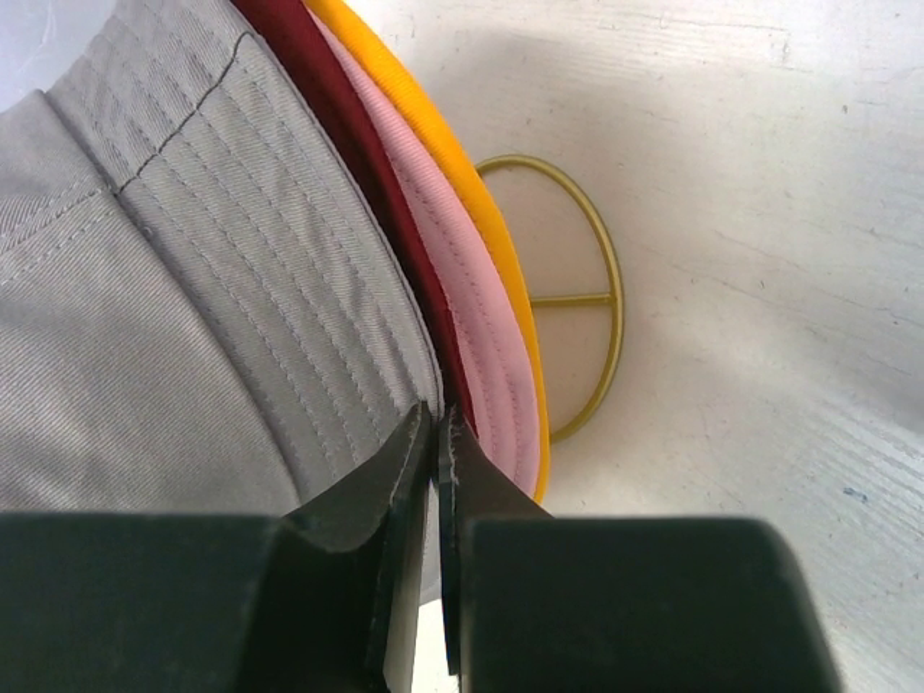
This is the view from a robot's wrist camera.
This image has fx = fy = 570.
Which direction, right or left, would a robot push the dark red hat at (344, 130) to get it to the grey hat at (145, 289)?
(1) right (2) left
(2) left

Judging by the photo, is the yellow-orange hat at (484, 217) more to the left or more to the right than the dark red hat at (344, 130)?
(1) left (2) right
(2) right

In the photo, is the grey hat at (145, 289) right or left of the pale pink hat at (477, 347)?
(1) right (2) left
(2) left

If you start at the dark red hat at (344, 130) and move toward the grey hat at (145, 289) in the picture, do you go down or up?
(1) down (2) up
(1) down

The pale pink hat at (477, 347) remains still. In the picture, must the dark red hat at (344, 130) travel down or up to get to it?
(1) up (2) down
(2) down

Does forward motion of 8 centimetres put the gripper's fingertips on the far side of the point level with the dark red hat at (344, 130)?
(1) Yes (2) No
(1) Yes

